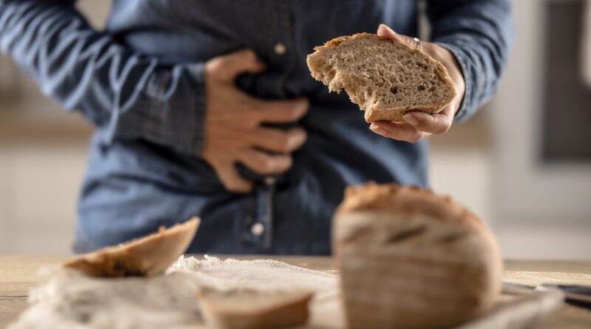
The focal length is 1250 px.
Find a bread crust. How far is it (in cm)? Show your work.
Pixel: (391, 111)
Endpoints: (314, 49), (450, 102)
Apparent size = sqrt((450 - 314)^2 + (102 - 49)^2) = 146 px
Real size: about 13.0 cm
Distance = focal length * real size / apparent size = 1250 * 13.0 / 146 = 111.3 cm
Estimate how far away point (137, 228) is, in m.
1.433
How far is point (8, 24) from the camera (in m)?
1.480
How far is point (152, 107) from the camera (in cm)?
137.4
